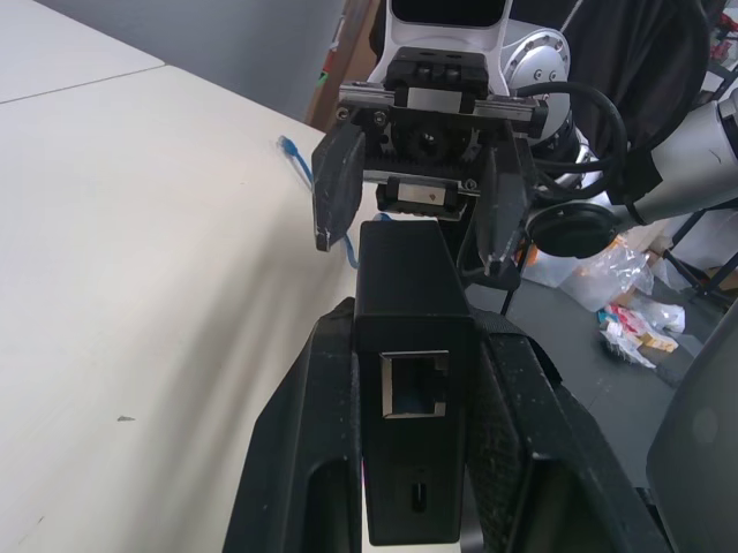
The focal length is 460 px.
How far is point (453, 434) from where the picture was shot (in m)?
0.08

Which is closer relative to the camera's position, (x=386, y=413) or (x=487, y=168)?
(x=386, y=413)

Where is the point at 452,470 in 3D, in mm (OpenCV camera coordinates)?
(15, 36, 84)

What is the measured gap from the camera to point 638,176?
303 mm

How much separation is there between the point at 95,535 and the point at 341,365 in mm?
142

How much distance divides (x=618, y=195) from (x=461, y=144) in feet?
0.66

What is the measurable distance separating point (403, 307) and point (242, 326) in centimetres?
20.2

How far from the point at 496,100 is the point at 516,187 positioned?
0.166ft

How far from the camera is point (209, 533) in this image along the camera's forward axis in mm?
170

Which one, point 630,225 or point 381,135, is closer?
point 381,135

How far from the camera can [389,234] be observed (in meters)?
0.12

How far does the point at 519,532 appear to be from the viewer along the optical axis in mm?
63

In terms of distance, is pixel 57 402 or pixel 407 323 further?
pixel 57 402

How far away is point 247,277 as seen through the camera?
0.996 ft

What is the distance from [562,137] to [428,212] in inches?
6.83

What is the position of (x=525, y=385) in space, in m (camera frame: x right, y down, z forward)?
(0.022, 0.015, 0.065)

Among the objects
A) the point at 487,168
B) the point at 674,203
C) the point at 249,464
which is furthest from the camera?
the point at 674,203

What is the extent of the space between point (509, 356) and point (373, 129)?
0.403 feet

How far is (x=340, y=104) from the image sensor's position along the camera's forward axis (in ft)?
0.55

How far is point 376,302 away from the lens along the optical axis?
8.1cm

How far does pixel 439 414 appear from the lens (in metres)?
0.08

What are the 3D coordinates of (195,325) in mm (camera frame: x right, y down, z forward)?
(-95, 26, 248)

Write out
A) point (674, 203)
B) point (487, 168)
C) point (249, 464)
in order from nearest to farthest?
point (249, 464), point (487, 168), point (674, 203)
